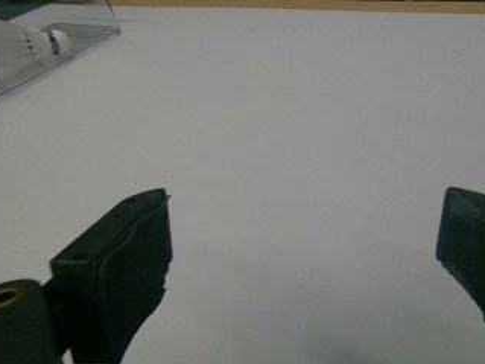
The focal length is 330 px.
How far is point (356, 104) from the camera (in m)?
0.25
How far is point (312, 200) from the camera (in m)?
0.19
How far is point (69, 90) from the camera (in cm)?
32.5
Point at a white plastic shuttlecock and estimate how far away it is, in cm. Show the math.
Location: (2, 46)
Endpoints: (2, 81), (14, 24)
Size in the image = √((14 − 2)² + (81 − 24)²) = 58 px
Actual size ≈ 6.1 cm
Distance = focal length × actual size / size in the image = 330 × 6.1 / 58 = 34.7 cm
